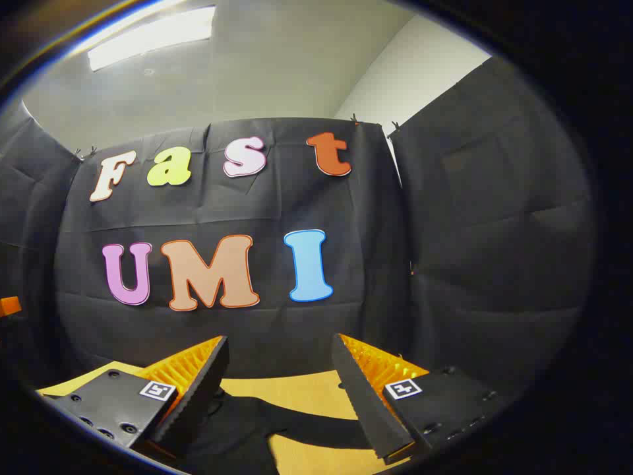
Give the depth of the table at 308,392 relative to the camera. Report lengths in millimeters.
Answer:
537 mm.
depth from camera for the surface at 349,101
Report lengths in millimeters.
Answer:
1297 mm.
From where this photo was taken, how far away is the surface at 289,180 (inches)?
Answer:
34.0 in.
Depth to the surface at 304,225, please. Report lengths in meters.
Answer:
0.840 m.
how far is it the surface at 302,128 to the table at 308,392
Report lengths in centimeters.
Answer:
126.2 cm.
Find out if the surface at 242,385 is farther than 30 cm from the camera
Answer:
Yes.
